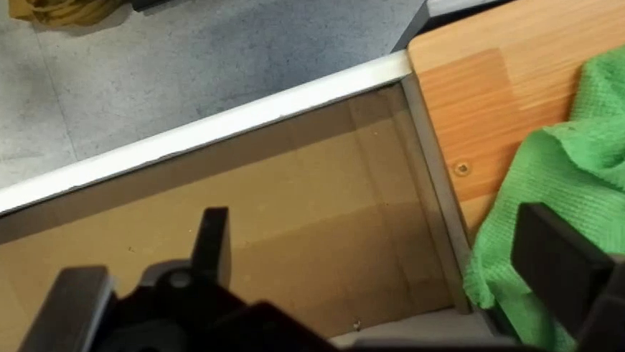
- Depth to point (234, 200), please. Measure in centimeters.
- 34.3 centimeters
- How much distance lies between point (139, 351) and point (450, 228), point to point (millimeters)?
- 246 millimeters
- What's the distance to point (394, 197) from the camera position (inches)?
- 13.3 inches
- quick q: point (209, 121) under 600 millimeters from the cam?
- yes
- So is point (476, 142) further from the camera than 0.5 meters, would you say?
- no
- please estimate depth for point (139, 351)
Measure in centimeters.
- 11.1 centimeters
